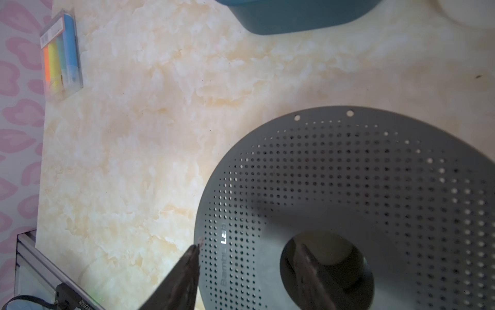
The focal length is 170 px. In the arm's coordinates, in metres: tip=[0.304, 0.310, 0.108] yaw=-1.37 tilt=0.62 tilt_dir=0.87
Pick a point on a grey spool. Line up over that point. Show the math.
Grey spool: at (361, 173)
Spot straight below the gripper: (261, 232)
Offset right in the picture ≈ 0.060 m
Offset up in the picture ≈ 0.041 m
Picture right, in the arm's axes = (cos(yaw), sin(yaw)) = (cos(-1.37), sin(-1.37)) = (0.199, -0.980)
Picture up, in the arm's axes = (-sin(yaw), cos(yaw)) = (0.980, 0.199)
Move = offset right · picture right + offset up · picture up = 0.060 · (0.199, -0.980) + 0.041 · (0.980, 0.199) = (0.052, -0.051) m
Goal = tip + move = (0.304, 0.310) + (0.052, -0.051) = (0.356, 0.259) m
Distance to move = √(0.052² + (-0.051)²) = 0.073 m
Lined up already (within 0.02 m)? 0.073 ≥ 0.02, so no
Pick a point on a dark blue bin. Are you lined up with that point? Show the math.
Dark blue bin: at (265, 16)
Spot straight below the gripper: (261, 232)
Offset right in the picture ≈ -0.004 m
Offset up in the picture ≈ 0.161 m
Picture right, in the arm's axes = (cos(yaw), sin(yaw)) = (cos(-1.37), sin(-1.37)) = (0.199, -0.980)
Picture up, in the arm's axes = (-sin(yaw), cos(yaw)) = (0.980, 0.199)
Move = offset right · picture right + offset up · picture up = -0.004 · (0.199, -0.980) + 0.161 · (0.980, 0.199) = (0.157, 0.036) m
Goal = tip + move = (0.304, 0.310) + (0.157, 0.036) = (0.461, 0.346) m
Distance to move = √(0.157² + 0.036²) = 0.161 m
Lined up (within 0.02 m)? 0.161 ≥ 0.02, so no
